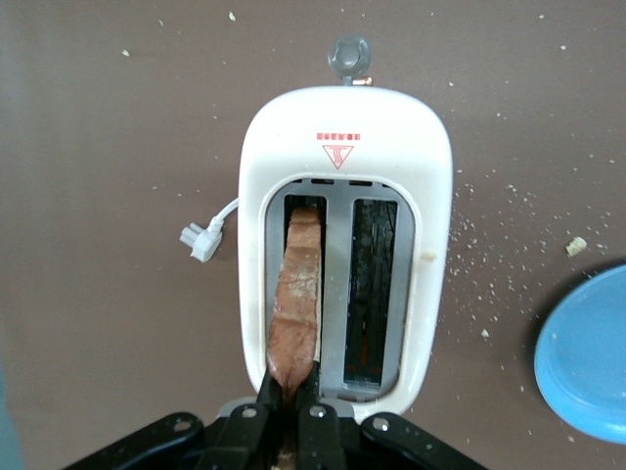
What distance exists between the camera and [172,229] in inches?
16.32

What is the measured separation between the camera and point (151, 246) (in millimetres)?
424

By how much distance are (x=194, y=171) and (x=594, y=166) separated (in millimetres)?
382

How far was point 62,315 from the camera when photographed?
0.47 meters

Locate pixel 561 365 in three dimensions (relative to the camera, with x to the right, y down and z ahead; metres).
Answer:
(0.253, 0.130, 0.386)

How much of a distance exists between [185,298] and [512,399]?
0.38 meters

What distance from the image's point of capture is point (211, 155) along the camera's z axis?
15.16 inches

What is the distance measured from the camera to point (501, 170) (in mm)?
352

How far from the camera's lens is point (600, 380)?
38.8 cm

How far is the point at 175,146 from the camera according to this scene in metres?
0.39

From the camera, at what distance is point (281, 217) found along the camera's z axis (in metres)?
0.23

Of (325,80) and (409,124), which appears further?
(325,80)

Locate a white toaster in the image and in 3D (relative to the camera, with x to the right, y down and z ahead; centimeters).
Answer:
[342,126], at (1.4, -6.1, 20.5)

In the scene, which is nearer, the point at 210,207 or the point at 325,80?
the point at 325,80

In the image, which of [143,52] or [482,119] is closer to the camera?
[482,119]

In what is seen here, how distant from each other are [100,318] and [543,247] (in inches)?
19.85

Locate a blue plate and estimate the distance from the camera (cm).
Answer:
(586, 356), 38.3 cm

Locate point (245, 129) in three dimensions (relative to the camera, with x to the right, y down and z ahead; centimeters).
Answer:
(-7.0, -10.8, 37.3)

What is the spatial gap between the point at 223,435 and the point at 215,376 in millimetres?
388
